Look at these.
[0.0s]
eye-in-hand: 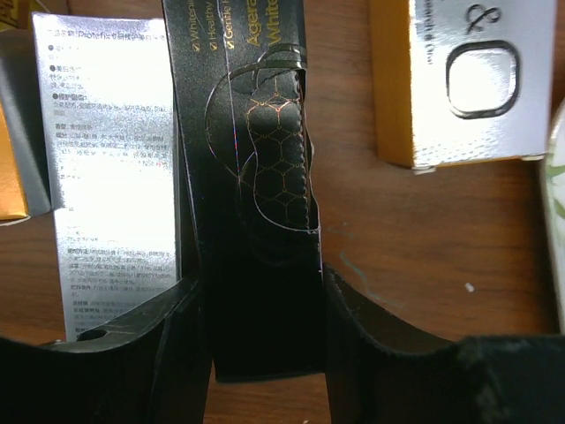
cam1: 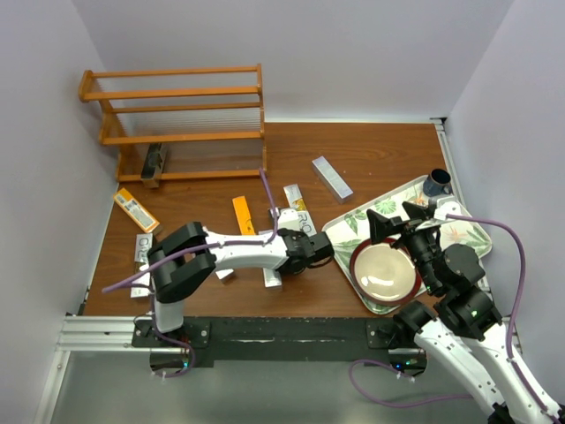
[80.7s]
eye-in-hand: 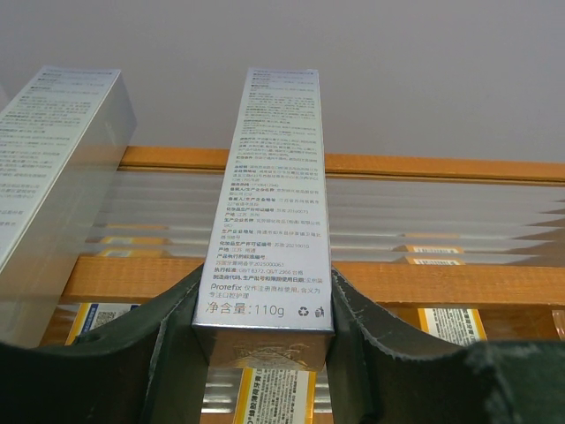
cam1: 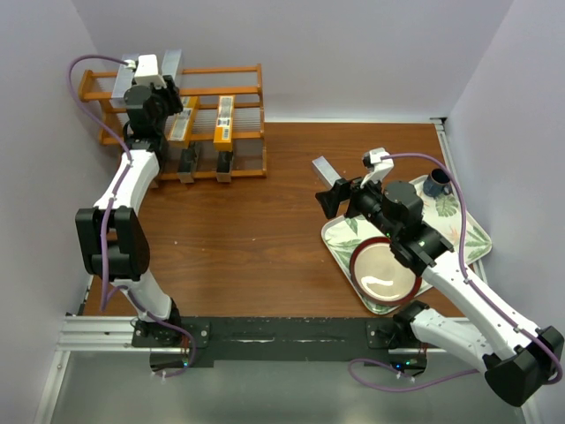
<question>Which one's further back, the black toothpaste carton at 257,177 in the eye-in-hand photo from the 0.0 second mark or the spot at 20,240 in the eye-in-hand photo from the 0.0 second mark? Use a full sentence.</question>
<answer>Seen from the camera, of the black toothpaste carton at 257,177 in the eye-in-hand photo from the 0.0 second mark and the spot at 20,240 in the eye-in-hand photo from the 0.0 second mark the further one is the spot at 20,240 in the eye-in-hand photo from the 0.0 second mark.</answer>
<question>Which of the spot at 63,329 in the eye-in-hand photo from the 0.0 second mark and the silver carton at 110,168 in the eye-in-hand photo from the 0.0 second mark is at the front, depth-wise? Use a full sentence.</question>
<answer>Depth-wise, of the spot at 63,329 in the eye-in-hand photo from the 0.0 second mark and the silver carton at 110,168 in the eye-in-hand photo from the 0.0 second mark, the nearer is the silver carton at 110,168 in the eye-in-hand photo from the 0.0 second mark.</answer>
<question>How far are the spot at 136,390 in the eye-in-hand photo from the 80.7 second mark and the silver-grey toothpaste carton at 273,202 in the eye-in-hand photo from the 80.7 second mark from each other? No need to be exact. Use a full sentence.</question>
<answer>The straight-line distance between the spot at 136,390 in the eye-in-hand photo from the 80.7 second mark and the silver-grey toothpaste carton at 273,202 in the eye-in-hand photo from the 80.7 second mark is 0.08 m.</answer>
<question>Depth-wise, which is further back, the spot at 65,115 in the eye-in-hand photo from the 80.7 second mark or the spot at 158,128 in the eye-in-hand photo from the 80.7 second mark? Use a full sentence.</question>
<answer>Comparing the spot at 158,128 in the eye-in-hand photo from the 80.7 second mark and the spot at 65,115 in the eye-in-hand photo from the 80.7 second mark, the more distant object is the spot at 158,128 in the eye-in-hand photo from the 80.7 second mark.</answer>
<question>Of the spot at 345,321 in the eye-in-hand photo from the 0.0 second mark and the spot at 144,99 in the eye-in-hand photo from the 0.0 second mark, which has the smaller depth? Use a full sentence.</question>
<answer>Comparing the spot at 345,321 in the eye-in-hand photo from the 0.0 second mark and the spot at 144,99 in the eye-in-hand photo from the 0.0 second mark, the smaller distance from the camera belongs to the spot at 345,321 in the eye-in-hand photo from the 0.0 second mark.</answer>
